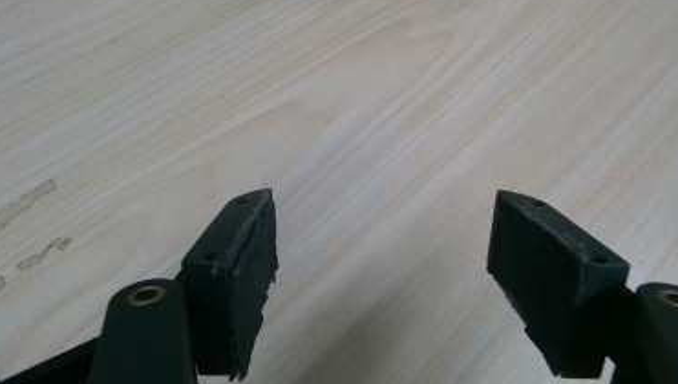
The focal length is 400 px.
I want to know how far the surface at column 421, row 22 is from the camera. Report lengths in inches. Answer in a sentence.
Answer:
It's roughly 8.0 in from the lens.
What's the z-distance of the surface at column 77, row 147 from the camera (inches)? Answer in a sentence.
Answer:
The depth is 6.6 in.
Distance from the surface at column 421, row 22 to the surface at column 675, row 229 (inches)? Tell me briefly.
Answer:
roughly 5.7 in
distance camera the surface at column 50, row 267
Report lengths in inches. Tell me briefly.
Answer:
Maybe 5.7 in.
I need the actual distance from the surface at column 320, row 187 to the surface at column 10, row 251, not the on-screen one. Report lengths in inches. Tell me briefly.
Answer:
Just about 4.6 in.
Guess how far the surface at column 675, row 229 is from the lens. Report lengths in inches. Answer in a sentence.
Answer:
The surface at column 675, row 229 sits about 6.0 in away.
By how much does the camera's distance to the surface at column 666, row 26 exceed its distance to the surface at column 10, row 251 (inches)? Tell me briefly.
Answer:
2.2 in more distance.
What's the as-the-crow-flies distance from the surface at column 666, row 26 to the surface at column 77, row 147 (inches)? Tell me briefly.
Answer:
Roughly 11.5 in.
